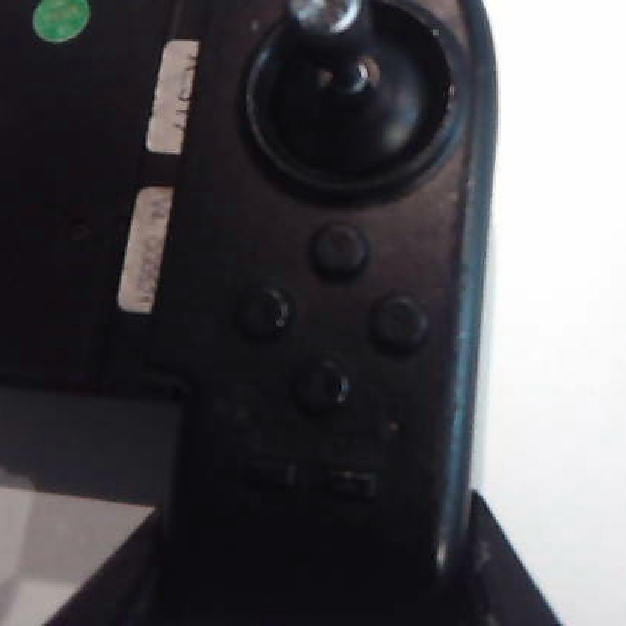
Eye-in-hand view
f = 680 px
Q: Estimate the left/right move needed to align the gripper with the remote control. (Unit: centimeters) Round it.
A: left by 2
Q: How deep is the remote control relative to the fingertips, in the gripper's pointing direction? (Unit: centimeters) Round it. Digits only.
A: 3
